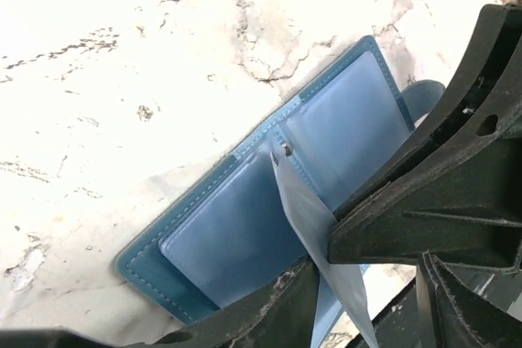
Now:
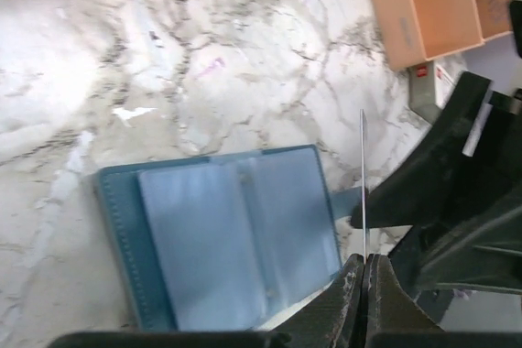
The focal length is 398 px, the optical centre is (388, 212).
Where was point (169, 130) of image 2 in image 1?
[235, 43]
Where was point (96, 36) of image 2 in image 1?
out of view
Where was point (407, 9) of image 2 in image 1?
out of view
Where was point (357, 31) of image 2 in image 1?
out of view
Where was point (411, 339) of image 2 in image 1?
on the gripper
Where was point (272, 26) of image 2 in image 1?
out of view
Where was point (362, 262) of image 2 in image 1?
on the gripper
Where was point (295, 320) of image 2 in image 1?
on the gripper
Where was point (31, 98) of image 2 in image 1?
out of view
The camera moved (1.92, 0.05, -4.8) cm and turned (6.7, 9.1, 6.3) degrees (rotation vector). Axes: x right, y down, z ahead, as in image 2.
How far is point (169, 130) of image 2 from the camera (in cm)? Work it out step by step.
Same point in image 1: (235, 43)
Lens distortion: small
With the camera's turn undone = (235, 43) rotated by (-6.7, -9.1, -6.3) degrees = (149, 106)
Shift in y = 106 - 130 = -24 px
Pixels from centre = 106 - 212 = -106 px
Depth = (focal length * move down - pixels from centre * move ahead) / shift = (398 * 0.05 - (-106) * (-4.8)) / (-24) = (19.9 - 508.8) / (-24) = -488.9 / (-24) = 20.4 cm
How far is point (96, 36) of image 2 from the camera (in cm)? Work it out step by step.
Same point in image 1: out of view, so can't triangulate
Depth by eye ≈ 17.5 cm
